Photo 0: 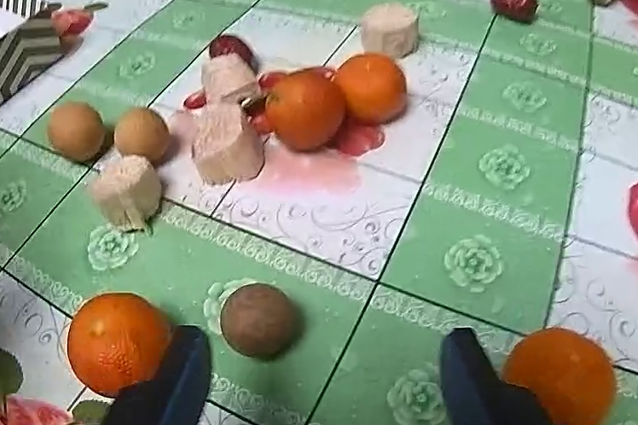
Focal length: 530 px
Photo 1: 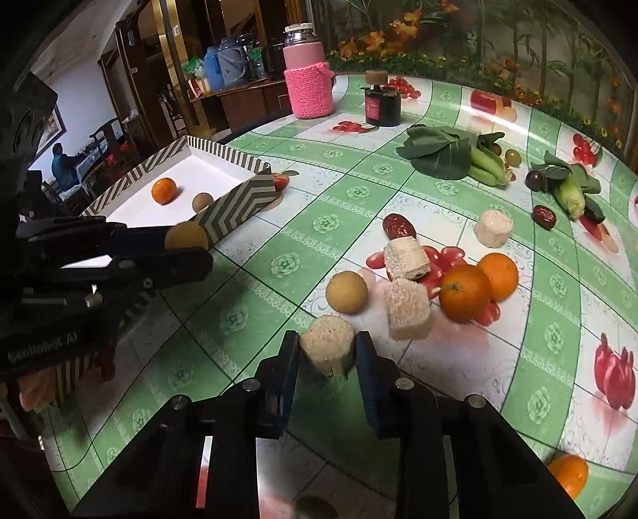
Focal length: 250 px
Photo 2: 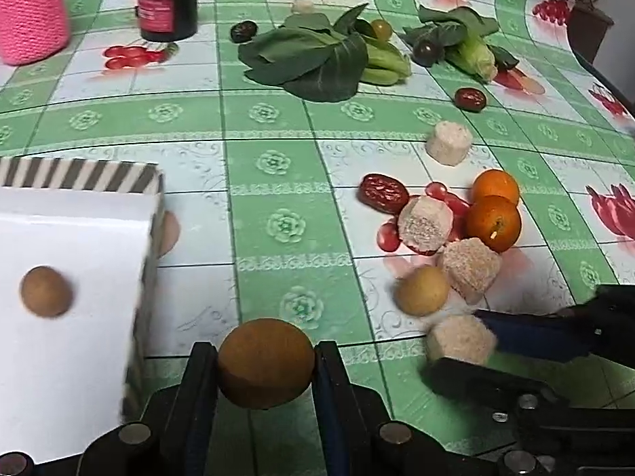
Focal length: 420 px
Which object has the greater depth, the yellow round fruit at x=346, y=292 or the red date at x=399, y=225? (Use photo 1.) My answer is the red date.
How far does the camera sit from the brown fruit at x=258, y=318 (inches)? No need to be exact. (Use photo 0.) About 6 inches.
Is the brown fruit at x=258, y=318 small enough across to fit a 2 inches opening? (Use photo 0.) yes
